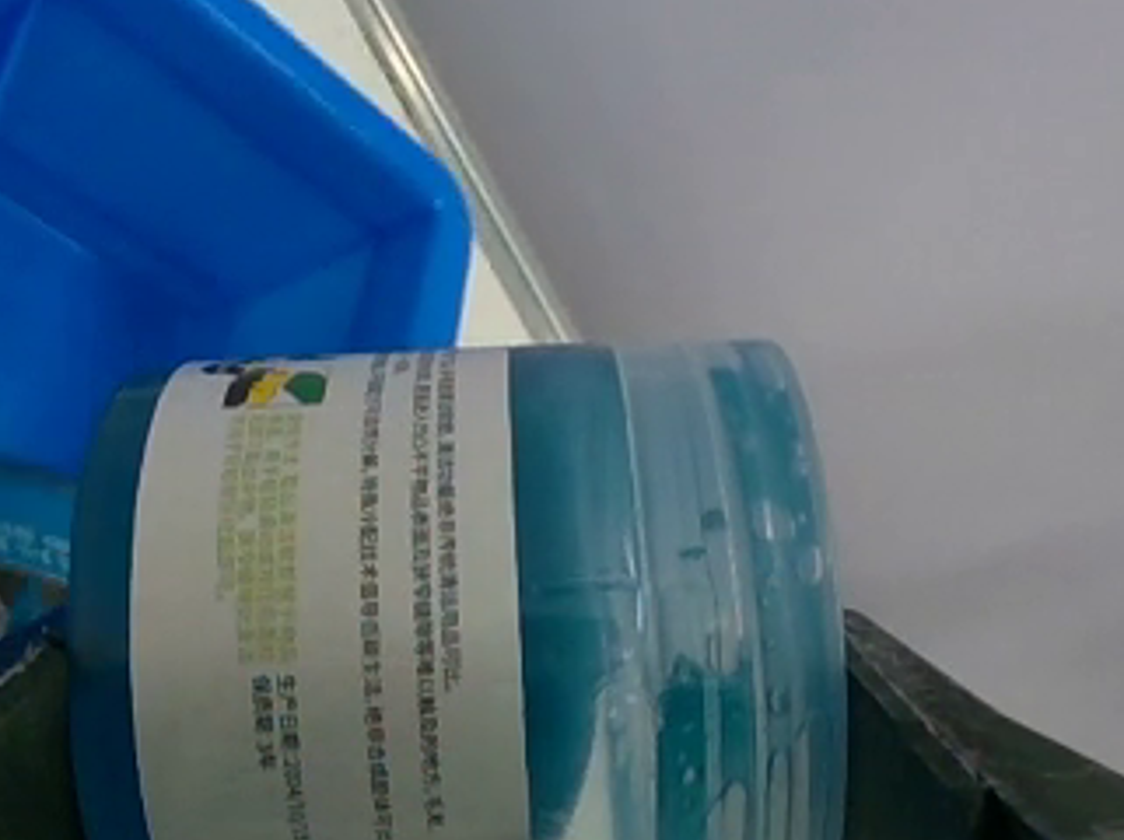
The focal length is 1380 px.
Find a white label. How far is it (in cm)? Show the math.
Pixel: (323, 509)
Edge pixels: (134, 657), (515, 634)
Apparent size = √((515 − 134)² + (657 − 634)²) = 382 px
True size ≈ 3.4 cm
Distance from the camera = focal length × true size / apparent size = 1380 × 3.4 / 382 = 12.3 cm
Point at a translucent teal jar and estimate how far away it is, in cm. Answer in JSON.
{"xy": [674, 537], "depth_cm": 12.3}
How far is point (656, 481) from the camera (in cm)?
12.6
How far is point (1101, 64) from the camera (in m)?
0.40
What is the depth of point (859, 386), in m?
0.48
